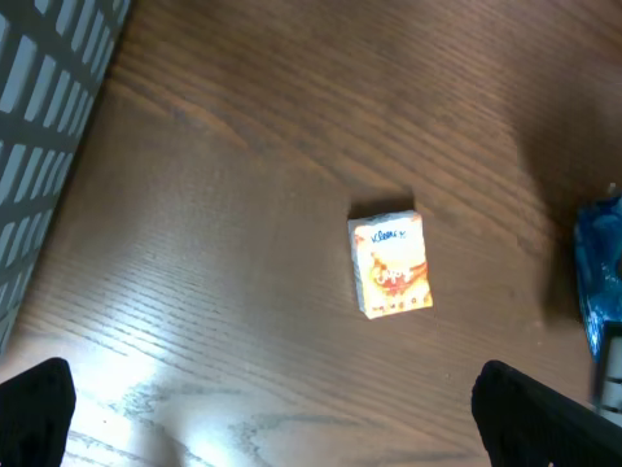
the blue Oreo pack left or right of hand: right
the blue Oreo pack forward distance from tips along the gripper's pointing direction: 227 mm
